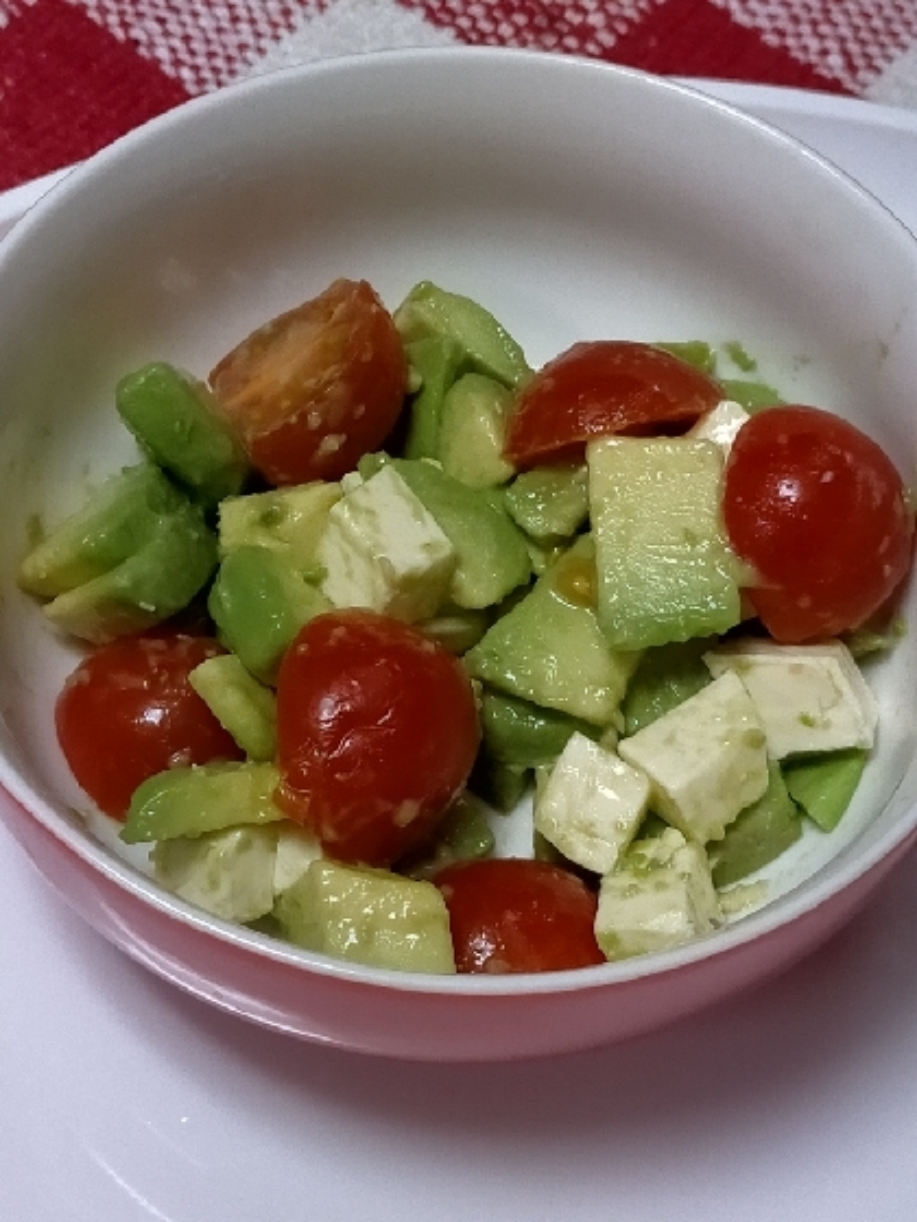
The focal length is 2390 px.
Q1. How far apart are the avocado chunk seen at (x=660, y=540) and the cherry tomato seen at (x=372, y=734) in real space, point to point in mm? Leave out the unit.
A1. 42

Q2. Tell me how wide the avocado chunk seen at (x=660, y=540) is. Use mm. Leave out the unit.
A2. 15

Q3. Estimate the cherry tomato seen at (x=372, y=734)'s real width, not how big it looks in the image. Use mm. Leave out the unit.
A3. 22

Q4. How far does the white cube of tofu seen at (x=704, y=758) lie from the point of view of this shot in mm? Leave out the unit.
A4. 265

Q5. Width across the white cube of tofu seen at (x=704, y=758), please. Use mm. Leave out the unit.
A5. 17

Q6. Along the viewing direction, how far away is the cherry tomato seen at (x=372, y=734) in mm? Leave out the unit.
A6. 260

